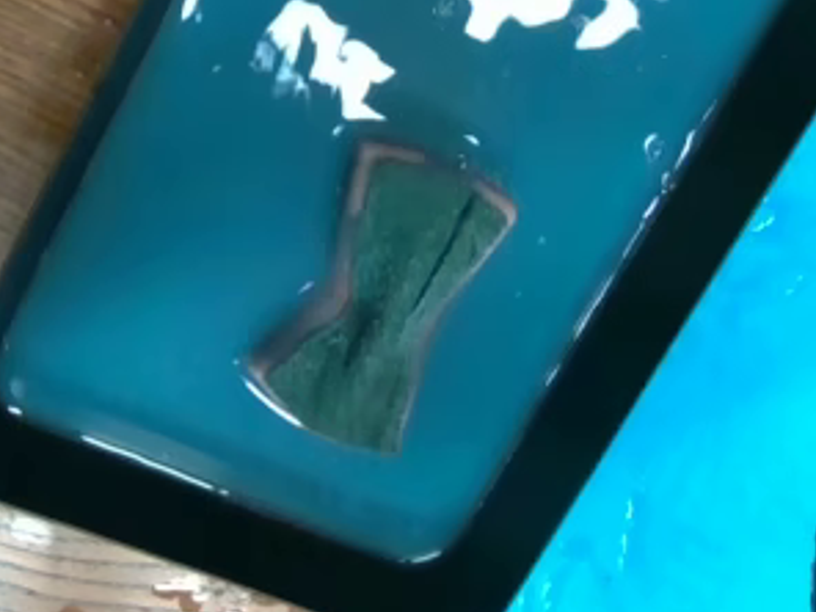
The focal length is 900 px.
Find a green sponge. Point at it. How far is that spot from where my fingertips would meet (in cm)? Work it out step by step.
Where the fingertips would meet: pixel (375, 540), depth ≈ 9.5 cm
Green sponge: pixel (425, 219), depth ≈ 26.4 cm
Ahead = object depth - fingertip depth = 26.4 - 9.5 = 16.9 cm
Right of the fingertips ≈ 1.3 cm
Down from the fingertips ≈ -3.5 cm
Distance = sqrt(ahead^2 + right^2 + down^2) = sqrt(16.9^2 + 1.3^2 + (-3.5)^2) = 17.3 cm
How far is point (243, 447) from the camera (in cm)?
29.8
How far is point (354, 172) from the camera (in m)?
0.278
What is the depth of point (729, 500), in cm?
34.3
